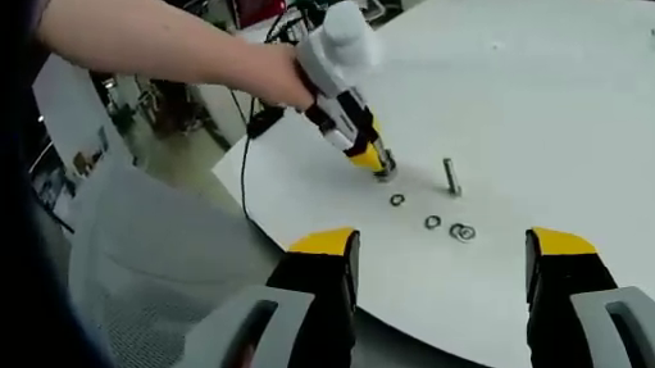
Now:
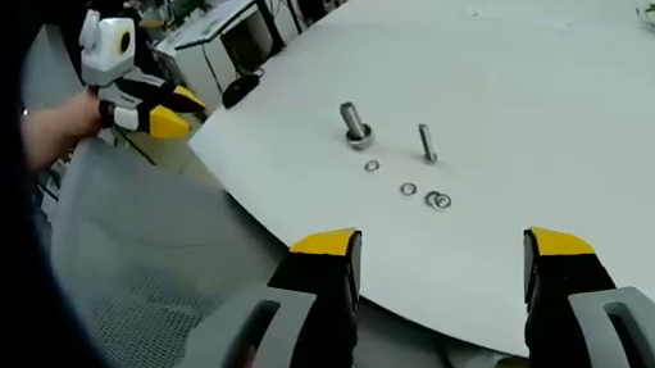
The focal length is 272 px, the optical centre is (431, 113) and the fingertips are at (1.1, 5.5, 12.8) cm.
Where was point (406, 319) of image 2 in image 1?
[426, 344]
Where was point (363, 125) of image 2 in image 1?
[388, 158]
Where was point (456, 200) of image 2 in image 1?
[480, 231]
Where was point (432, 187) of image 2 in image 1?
[456, 220]
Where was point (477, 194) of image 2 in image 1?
[499, 223]
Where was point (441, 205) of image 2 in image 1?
[465, 237]
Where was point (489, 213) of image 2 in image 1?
[511, 243]
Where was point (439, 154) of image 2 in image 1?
[462, 187]
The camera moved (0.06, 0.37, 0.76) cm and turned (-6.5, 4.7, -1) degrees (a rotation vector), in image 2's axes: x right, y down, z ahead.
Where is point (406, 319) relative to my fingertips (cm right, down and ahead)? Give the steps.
Match in image 1: (426, 344)
Lens distortion: too large to triangulate
Depth ≈ 19.4 cm
Right of the camera ≈ -2.2 cm
Down from the camera ≈ 18.8 cm
From the fingertips = (right, down, depth) − fingertips = (-2.2, 18.8, 19.4) − (1.1, 5.5, 12.8) = (-3.3, 13.3, 6.6) cm
Between the fingers? no
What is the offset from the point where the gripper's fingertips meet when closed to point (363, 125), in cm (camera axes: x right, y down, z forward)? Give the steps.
Match in image 1: (388, 158)
Lens distortion: small
Corrected for the turn = (388, 158) rotated by (6.5, -4.7, 1) degrees = (365, 126)
Shift in x = 365 − 363 = 2 px, too small to triangulate
Depth ≈ 35.1 cm
Right of the camera ≈ -9.0 cm
Down from the camera ≈ 1.6 cm
From the fingertips = (right, down, depth) − fingertips = (-9.0, 1.6, 35.1) − (1.1, 5.5, 12.8) = (-10.1, -3.9, 22.3) cm
Between the fingers? no
